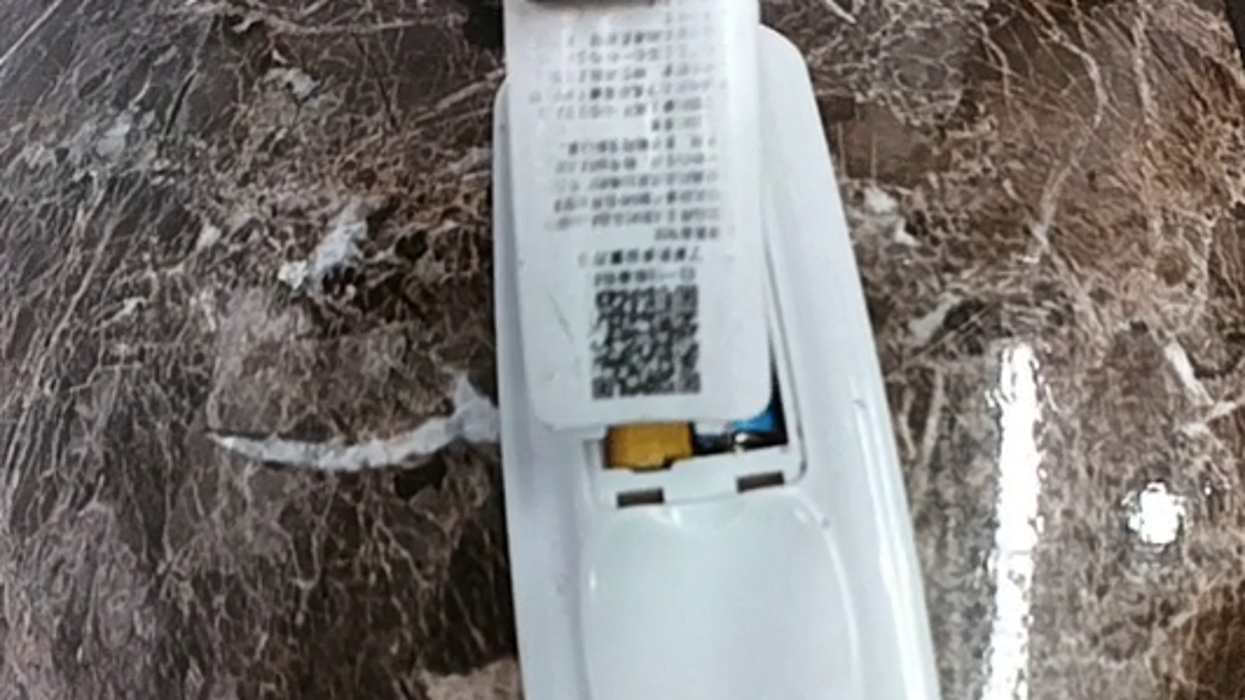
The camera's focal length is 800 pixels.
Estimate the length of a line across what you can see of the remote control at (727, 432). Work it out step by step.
Actual size ≈ 4.8 cm
Opposite edges: (503, 468), (887, 408)
Size in pixels = √((887 − 503)² + (468 − 408)²) = 389 px
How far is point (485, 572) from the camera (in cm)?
10.8
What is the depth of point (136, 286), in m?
0.12
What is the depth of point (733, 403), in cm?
7.6
